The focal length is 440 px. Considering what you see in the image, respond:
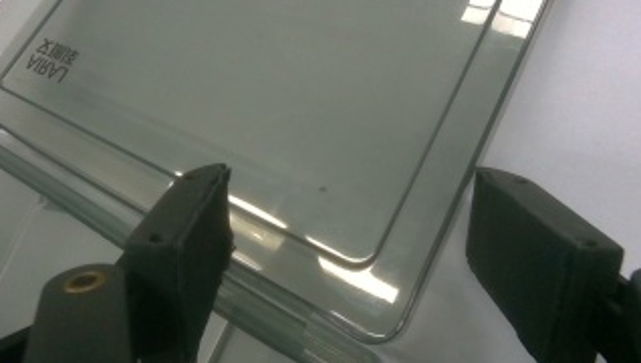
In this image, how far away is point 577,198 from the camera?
0.376 feet

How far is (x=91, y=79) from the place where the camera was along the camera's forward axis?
7.21 inches

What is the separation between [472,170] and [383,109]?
33mm

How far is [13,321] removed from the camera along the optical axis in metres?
0.113

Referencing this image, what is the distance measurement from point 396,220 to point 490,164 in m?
0.031

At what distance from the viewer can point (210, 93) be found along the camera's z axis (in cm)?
16.2

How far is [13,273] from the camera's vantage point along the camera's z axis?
4.77 inches

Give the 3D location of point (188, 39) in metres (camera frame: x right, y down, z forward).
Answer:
(-0.053, -0.057, 0.171)

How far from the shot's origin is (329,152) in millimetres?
141

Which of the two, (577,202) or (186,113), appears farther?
(186,113)

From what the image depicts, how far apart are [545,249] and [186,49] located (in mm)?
147

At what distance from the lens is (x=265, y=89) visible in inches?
6.10

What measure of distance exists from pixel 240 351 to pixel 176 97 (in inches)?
3.73

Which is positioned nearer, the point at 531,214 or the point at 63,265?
the point at 531,214

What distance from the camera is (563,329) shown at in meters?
0.069

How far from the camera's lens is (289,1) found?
0.525 ft

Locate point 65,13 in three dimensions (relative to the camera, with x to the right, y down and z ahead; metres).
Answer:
(-0.121, -0.080, 0.201)

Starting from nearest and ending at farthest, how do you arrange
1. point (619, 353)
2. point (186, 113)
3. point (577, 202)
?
1. point (619, 353)
2. point (577, 202)
3. point (186, 113)

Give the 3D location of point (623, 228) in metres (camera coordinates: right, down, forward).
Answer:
(0.075, 0.012, 0.110)

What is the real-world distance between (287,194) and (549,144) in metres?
0.078

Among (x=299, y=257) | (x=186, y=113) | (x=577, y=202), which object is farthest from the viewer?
(x=186, y=113)

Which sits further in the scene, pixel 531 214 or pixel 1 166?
pixel 1 166

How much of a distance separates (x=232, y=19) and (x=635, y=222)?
0.145 metres
